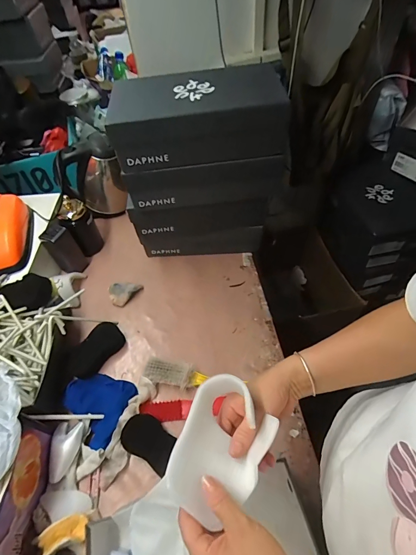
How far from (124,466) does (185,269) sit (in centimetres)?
43.2

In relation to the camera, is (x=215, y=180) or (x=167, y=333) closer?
(x=215, y=180)

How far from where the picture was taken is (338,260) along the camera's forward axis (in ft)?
3.463

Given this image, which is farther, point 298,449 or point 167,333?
point 167,333

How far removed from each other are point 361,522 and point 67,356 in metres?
0.559

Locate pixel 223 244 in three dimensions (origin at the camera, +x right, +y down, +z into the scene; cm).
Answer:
(3.9, -8.2, 79.9)

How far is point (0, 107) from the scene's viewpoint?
38.99 inches

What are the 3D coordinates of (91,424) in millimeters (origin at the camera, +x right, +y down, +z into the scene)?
(-213, 268, 588)

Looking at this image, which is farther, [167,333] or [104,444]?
[167,333]

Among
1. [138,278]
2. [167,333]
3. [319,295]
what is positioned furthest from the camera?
[319,295]

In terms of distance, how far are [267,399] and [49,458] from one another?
0.418 metres

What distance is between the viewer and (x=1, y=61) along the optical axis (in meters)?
0.911

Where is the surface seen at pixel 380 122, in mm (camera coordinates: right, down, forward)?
(516, -461, 960)

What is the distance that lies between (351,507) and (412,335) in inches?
7.51

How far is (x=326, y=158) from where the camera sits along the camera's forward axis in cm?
96.5

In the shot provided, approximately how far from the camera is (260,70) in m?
0.571

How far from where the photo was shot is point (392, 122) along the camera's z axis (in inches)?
37.77

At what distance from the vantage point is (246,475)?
1.153 feet

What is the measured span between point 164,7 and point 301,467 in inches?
35.72

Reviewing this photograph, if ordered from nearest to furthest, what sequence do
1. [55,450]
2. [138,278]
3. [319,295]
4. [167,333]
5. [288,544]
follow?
[288,544], [55,450], [167,333], [138,278], [319,295]

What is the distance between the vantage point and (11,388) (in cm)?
48.6

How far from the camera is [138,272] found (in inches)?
32.11

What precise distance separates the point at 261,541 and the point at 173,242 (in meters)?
0.602
